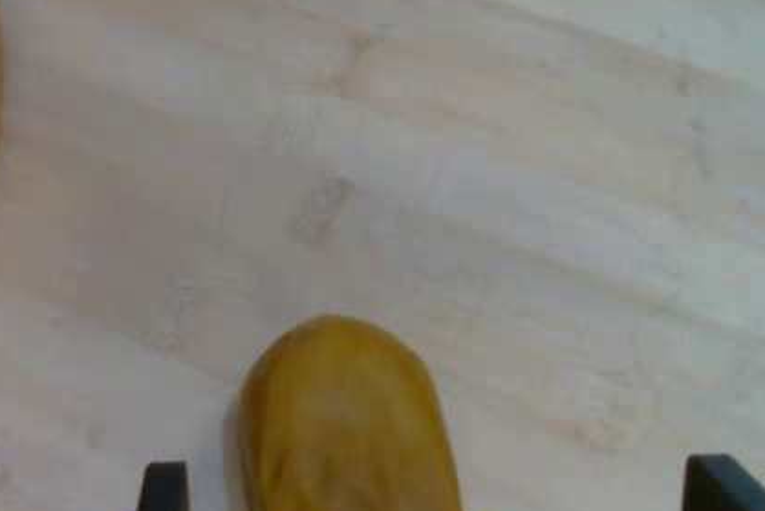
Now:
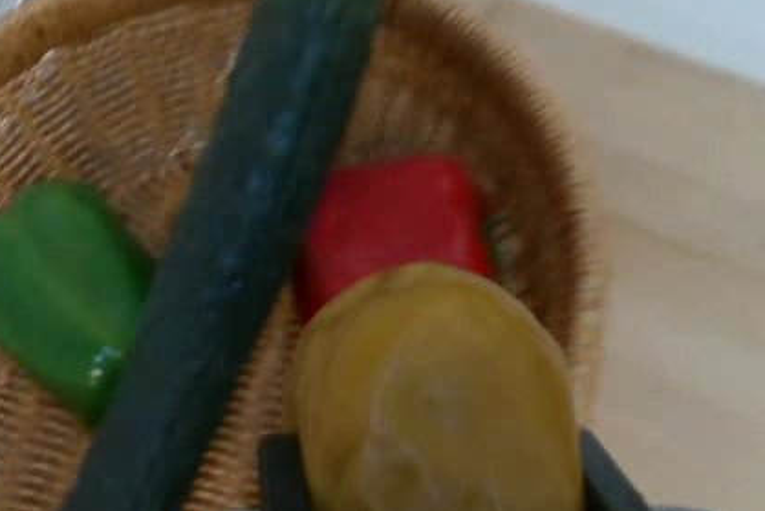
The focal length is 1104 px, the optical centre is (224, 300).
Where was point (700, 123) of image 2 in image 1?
out of view
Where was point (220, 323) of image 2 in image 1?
out of view
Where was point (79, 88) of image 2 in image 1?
out of view
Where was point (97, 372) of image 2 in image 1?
out of view
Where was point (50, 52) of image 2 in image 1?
out of view
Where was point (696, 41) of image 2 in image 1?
out of view
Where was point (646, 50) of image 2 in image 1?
out of view
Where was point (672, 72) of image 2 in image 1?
out of view
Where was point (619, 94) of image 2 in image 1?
out of view
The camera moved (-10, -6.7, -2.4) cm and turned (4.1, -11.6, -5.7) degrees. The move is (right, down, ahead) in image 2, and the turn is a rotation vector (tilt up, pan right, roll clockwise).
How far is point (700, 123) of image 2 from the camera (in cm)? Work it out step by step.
Same point in image 1: out of view, so can't triangulate
Depth ≈ 40.9 cm
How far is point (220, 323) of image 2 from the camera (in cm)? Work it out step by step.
Same point in image 1: out of view, so can't triangulate
Depth ≈ 33.9 cm
